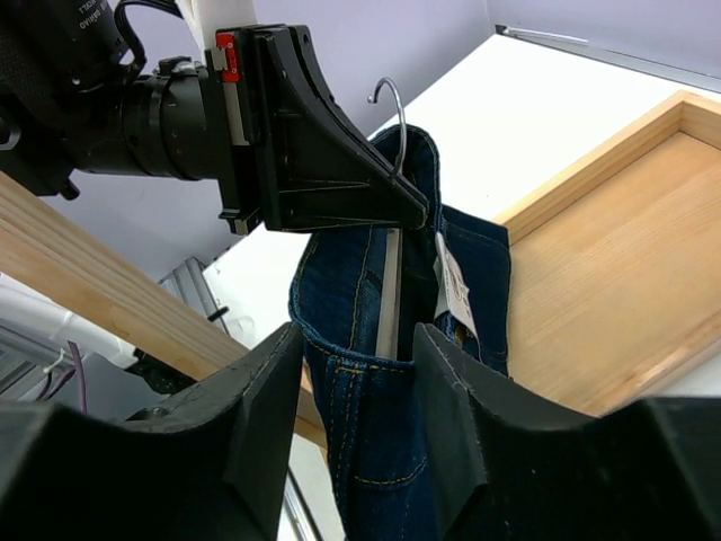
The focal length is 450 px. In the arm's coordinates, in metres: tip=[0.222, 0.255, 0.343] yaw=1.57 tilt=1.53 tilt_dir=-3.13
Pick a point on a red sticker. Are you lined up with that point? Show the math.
Red sticker: pixel (230, 54)
Spot straight below the gripper: (515, 500)
Gap right in the picture ≈ -0.034 m
Gap up in the picture ≈ 0.119 m
Picture right, in the arm's axes = (cos(yaw), sin(yaw)) = (cos(1.57), sin(1.57)) = (0.001, 1.000)
Picture up, in the arm's axes = (-sin(yaw), cos(yaw)) = (-1.000, 0.001)
Move = gap right · picture right + gap up · picture up = -0.034 · (0.001, 1.000) + 0.119 · (-1.000, 0.001) = (-0.119, -0.034) m
Goal = tip + move = (0.222, 0.255) + (-0.119, -0.034) = (0.103, 0.221) m
Length of the move = √((-0.119)² + (-0.034)²) = 0.124 m
Lined up (within 0.02 m)? 0.124 ≥ 0.02, so no
